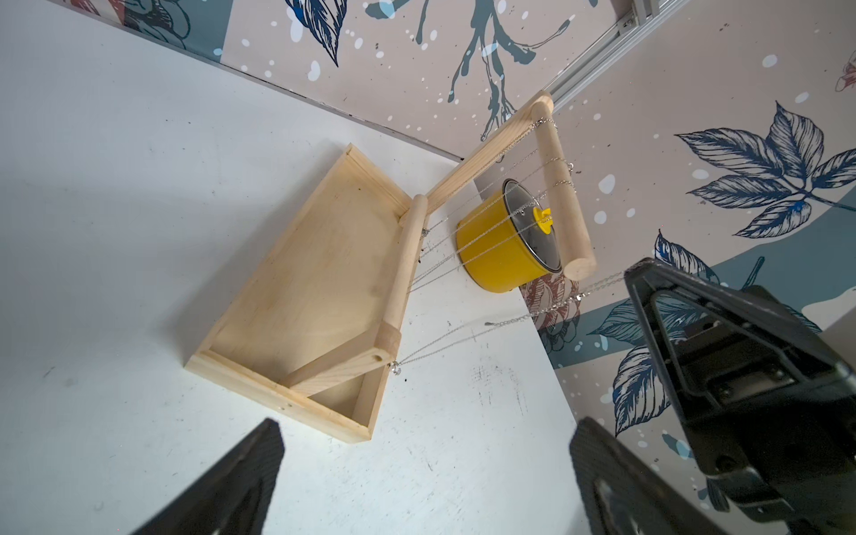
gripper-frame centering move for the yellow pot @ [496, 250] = 11 cm right, 12 cm down.
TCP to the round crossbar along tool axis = 15 cm.
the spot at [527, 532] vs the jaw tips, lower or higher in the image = Lower.
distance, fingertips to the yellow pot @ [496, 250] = 41 cm.
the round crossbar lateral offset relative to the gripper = 10 cm right.
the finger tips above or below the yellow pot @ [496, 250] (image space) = Below.
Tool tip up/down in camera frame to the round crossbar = Up.
